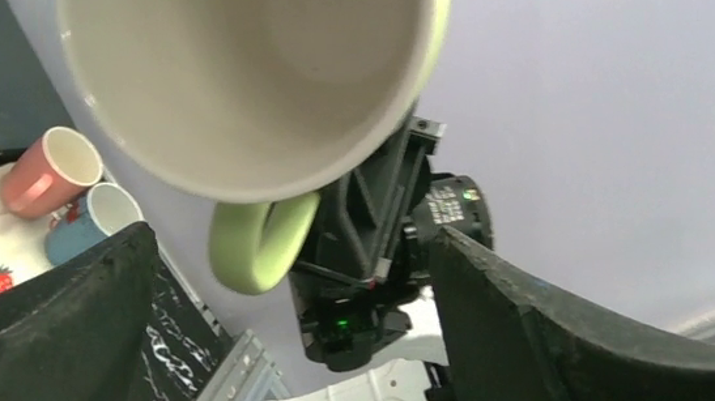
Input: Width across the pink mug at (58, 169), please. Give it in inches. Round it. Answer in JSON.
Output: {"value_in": 3}
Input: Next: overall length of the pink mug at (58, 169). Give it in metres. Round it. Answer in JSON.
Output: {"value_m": 0.12}
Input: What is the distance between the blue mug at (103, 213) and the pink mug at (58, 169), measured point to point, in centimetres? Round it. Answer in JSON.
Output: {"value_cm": 8}
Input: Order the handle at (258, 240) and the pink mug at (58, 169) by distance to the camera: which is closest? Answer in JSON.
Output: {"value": "handle"}
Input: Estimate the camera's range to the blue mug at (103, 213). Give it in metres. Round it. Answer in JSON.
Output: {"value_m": 0.68}
